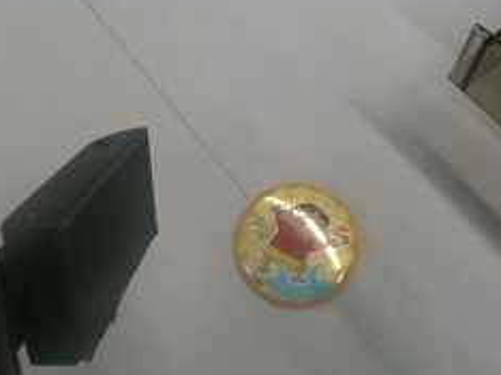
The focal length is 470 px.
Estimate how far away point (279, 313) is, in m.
0.157
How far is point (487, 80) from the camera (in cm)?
15.5
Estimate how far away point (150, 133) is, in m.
0.190
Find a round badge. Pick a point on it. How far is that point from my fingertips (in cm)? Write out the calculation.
Where the fingertips would meet: pixel (325, 155), depth ≈ 11.2 cm
Round badge: pixel (296, 236), depth ≈ 16.5 cm
Forward = object depth − fingertip depth = 16.5 − 11.2 = 5.3 cm
Right of the fingertips ≈ -0.6 cm
Down from the fingertips ≈ 3.2 cm
Straight-line distance = √(forward² + right² + down²) = √(5.3² + (-0.6)² + 3.2²) = 6.2 cm
